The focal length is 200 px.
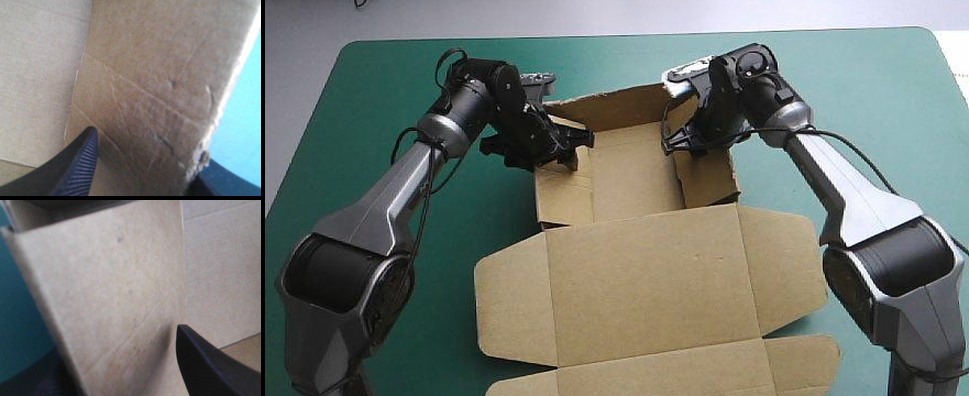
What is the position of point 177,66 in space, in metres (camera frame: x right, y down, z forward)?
(0.021, -0.010, 0.089)

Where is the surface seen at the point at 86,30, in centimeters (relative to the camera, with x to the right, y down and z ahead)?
(-4.1, -5.4, 18.9)

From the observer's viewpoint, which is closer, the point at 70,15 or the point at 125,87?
the point at 125,87

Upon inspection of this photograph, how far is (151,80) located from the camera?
99 millimetres

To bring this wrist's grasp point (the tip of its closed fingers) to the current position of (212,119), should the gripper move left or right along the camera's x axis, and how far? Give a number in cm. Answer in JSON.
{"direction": "right", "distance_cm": 2.9}

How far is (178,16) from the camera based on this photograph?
9.2 centimetres

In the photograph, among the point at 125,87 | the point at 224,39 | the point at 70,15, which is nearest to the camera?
the point at 224,39

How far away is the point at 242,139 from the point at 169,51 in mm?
167

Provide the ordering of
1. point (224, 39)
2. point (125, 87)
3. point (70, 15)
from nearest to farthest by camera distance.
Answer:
point (224, 39) → point (125, 87) → point (70, 15)

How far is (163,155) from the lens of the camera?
89 millimetres

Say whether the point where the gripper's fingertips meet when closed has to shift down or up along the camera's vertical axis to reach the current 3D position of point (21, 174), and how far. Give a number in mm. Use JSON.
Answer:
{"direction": "down", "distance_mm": 52}

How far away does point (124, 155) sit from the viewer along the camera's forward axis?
11.0cm

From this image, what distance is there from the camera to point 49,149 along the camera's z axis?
0.199m

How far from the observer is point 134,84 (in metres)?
0.108

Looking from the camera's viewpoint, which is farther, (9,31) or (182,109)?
(9,31)

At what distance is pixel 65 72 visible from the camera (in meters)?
0.192

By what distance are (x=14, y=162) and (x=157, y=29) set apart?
190mm

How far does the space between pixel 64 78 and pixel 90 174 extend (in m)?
0.112

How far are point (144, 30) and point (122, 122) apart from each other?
0.167ft

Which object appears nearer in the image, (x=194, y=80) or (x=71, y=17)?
(x=194, y=80)

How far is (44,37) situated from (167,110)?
0.491 ft

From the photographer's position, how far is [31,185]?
63 mm

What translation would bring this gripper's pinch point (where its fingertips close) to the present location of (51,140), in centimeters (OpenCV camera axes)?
(-7.8, 1.9, 7.6)

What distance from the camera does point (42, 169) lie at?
75mm

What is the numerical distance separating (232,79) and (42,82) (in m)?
0.170

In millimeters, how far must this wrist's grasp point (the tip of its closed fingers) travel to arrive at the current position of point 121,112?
22

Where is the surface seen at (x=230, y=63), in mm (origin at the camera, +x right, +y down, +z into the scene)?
(37, -9, 74)
